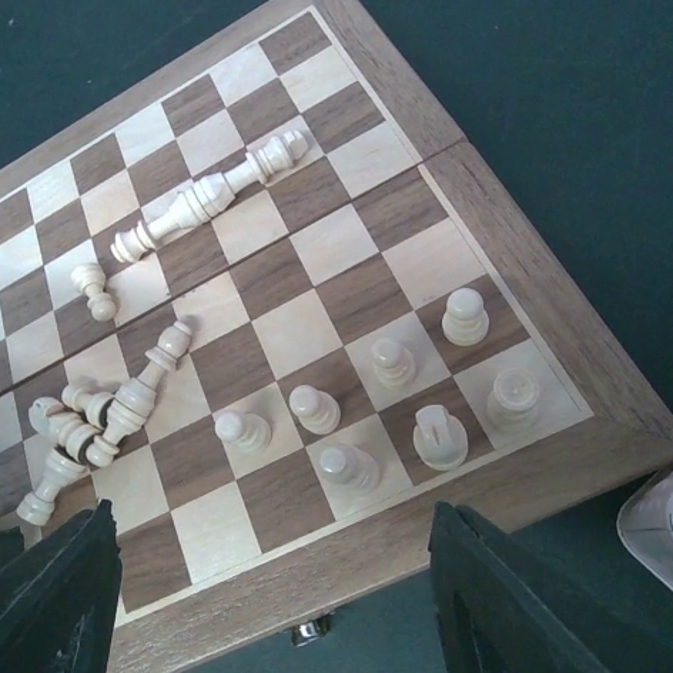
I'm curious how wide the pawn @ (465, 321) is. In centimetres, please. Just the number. 1.5
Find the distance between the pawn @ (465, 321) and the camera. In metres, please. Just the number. 0.190
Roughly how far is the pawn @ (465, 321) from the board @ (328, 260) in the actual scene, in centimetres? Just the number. 6.8
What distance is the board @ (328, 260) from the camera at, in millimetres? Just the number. 237
